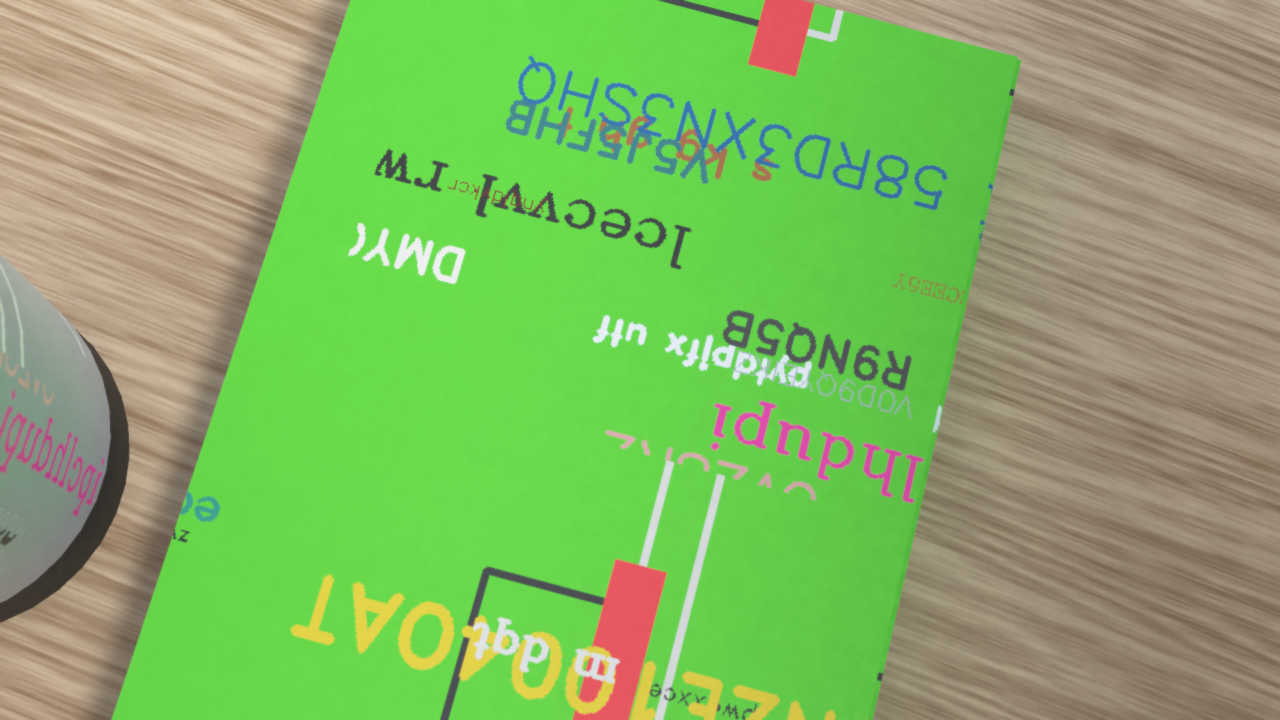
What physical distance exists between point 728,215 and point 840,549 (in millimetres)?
64

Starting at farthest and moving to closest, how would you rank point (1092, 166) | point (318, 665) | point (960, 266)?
point (1092, 166)
point (960, 266)
point (318, 665)

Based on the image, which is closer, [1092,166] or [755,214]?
[755,214]

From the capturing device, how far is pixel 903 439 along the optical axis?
1.033ft

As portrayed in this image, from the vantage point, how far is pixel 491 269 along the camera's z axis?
319 millimetres

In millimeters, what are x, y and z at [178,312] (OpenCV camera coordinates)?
(-87, -9, 334)

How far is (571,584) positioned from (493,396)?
0.118 ft

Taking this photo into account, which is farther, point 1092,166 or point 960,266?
point 1092,166

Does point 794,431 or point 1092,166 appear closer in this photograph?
point 794,431

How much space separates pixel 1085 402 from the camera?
338 mm

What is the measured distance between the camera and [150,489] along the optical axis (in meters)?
0.33

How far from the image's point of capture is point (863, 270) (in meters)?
0.32

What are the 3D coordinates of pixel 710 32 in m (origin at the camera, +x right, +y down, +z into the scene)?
(0.013, -0.061, 0.332)

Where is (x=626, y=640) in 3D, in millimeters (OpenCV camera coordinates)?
(-2, 48, 304)

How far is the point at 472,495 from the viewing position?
0.31 metres

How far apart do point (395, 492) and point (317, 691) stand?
36mm

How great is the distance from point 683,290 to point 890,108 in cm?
5.3

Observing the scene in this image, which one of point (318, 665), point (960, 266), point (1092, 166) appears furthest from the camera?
point (1092, 166)

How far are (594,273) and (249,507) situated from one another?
0.240ft

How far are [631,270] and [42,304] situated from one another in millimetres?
101

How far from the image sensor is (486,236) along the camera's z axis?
320 millimetres

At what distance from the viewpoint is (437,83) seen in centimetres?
32.7

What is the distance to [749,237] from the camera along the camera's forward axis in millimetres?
322
